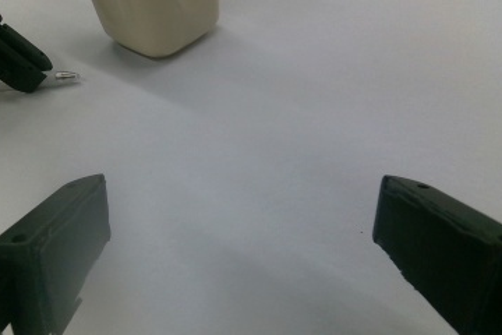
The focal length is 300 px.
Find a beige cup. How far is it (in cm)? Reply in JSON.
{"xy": [155, 25], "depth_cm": 21.1}
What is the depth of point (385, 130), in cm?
17.2
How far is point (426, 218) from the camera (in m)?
0.072
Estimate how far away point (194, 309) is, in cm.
12.2
